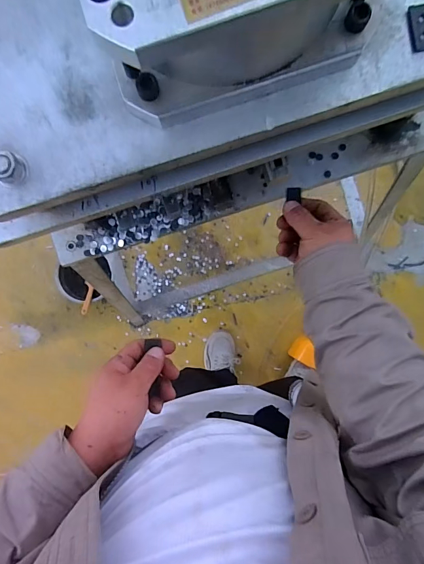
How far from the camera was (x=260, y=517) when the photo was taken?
10.09 inches

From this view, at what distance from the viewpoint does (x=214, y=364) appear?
1283mm

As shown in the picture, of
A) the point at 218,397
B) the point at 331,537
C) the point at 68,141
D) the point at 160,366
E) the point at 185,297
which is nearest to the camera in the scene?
the point at 331,537

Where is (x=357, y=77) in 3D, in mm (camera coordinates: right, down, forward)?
(124, -173, 329)

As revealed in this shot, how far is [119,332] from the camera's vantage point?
1.370 meters

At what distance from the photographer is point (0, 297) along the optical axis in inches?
54.29

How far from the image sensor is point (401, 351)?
34.7 centimetres

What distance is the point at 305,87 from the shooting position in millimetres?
334

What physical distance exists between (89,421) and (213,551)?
0.175 m

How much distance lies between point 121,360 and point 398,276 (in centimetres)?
120.2

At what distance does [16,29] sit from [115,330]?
112.3 cm

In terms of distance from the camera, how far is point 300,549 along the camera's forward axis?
0.213 m

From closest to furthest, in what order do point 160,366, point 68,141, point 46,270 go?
point 68,141, point 160,366, point 46,270

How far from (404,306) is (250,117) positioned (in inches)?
48.81

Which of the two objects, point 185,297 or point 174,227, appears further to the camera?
point 185,297

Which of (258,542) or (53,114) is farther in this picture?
(53,114)

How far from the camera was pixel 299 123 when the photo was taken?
336mm

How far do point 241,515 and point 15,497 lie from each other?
0.657 feet

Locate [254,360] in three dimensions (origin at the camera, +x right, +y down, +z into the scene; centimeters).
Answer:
(15.7, 29.1, 133.8)

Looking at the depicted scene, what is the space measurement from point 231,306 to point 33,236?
100.9 cm

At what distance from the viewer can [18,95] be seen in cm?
33.6

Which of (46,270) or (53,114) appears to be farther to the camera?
(46,270)

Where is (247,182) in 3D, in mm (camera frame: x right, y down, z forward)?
(51, -144, 550)
